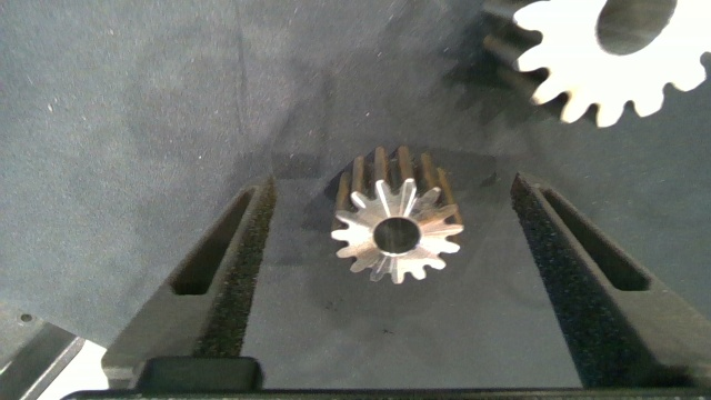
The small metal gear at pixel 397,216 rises 2.7cm from the table.
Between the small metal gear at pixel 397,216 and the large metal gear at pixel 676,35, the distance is 7.8cm.
